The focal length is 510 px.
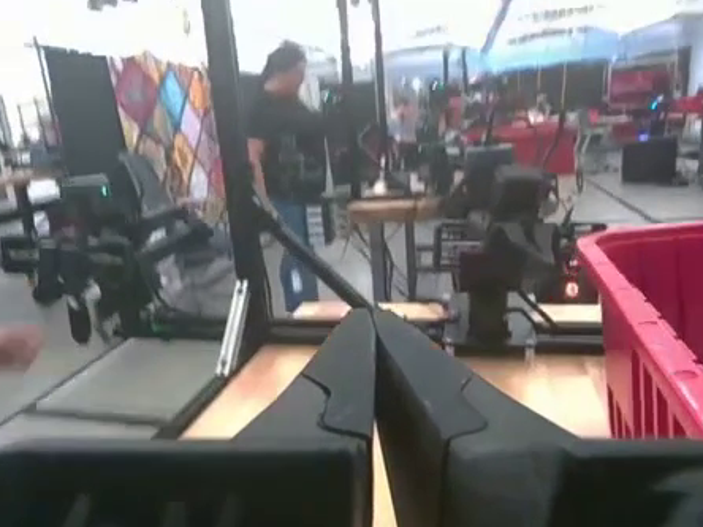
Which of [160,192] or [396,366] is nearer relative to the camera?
[396,366]

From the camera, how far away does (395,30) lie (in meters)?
3.902

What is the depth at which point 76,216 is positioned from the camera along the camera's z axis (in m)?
0.809

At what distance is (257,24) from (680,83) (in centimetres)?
386.6

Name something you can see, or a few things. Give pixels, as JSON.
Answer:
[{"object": "person", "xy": [288, 146]}]

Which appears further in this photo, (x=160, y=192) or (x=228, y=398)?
(x=160, y=192)

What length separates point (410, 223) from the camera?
2.109 meters

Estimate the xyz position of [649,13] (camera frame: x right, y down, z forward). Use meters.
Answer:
(2.651, -2.225, 4.608)

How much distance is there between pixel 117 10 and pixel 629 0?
431.0 centimetres

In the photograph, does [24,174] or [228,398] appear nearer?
[228,398]

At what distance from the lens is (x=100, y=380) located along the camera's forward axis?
2794mm

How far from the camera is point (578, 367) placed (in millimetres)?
691

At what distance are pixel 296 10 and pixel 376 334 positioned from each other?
12.957 feet

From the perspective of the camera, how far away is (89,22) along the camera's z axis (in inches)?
146.64

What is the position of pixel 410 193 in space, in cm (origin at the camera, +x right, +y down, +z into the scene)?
(26.0, -30.9, 228.7)

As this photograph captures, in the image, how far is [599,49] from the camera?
15.380ft

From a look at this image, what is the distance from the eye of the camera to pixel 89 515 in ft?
0.117

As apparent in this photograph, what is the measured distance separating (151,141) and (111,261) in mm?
3224
